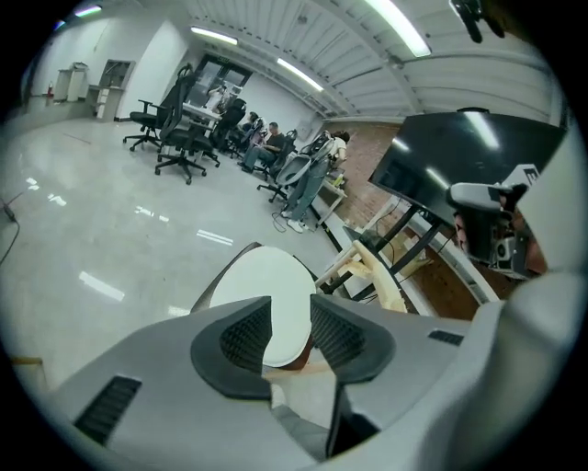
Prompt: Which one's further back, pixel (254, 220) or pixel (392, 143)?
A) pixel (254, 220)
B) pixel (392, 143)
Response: A

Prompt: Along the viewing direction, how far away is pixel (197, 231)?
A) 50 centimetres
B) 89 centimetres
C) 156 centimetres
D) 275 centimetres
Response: B

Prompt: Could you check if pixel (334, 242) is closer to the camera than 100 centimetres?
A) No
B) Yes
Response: A

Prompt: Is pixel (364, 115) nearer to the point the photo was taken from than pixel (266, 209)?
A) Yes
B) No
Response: B

